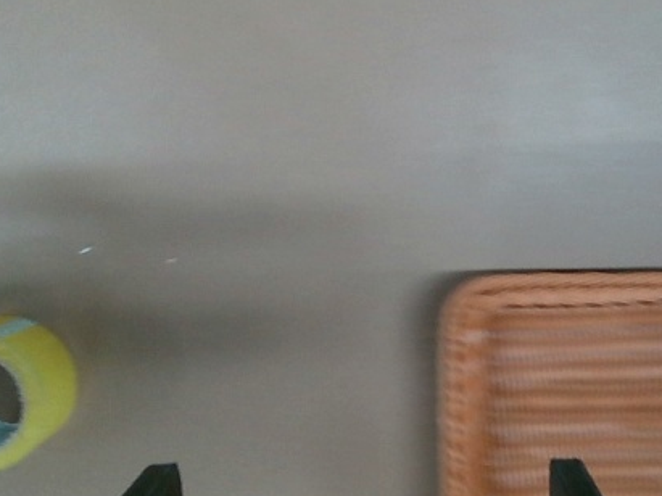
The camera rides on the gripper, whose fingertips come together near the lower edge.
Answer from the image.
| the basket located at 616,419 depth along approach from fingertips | 33.4 centimetres |
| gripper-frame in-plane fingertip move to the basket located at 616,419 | Right: 18.5 centimetres / down: 12.3 centimetres |
